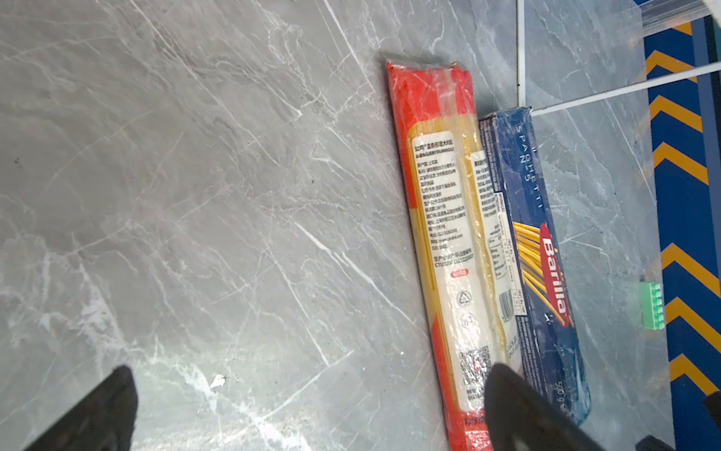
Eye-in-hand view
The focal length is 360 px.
is the spot at pixel (488, 258) nearer to camera compared to the spot at pixel (564, 216)
a) Yes
b) No

a

Range to the spot at pixel (375, 404)?
a) 10.3 inches
b) 4.2 inches
c) 2.7 inches
d) 6.6 inches

a

what's the real distance the spot at pixel (625, 275) to the spot at pixel (488, 258)
a) 14.5 inches
b) 8.5 inches

a

Tell me the distance from the camera to the spot at pixel (625, 275).
a) 21.7 inches
b) 46.6 inches

a

In terms of distance from the camera, does the spot at pixel (714, 372) exceed the spot at pixel (558, 163)?
a) No
b) Yes

b

Check: the spot at pixel (624, 125) nearer than 48 inches to camera?
a) Yes
b) No

a

